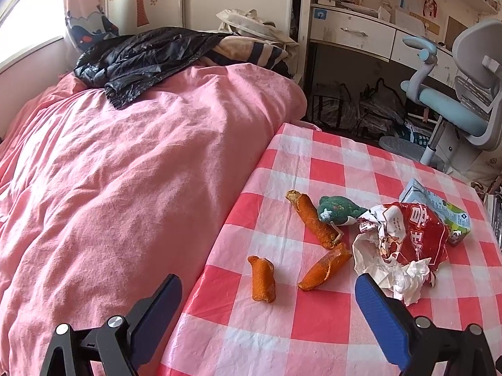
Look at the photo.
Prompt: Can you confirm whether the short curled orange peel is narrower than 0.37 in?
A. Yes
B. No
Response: B

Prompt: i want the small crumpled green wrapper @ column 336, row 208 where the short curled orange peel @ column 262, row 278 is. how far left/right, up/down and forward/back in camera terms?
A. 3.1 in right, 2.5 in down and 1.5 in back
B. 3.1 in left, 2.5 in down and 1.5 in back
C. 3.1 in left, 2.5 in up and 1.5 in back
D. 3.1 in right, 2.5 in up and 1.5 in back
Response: B

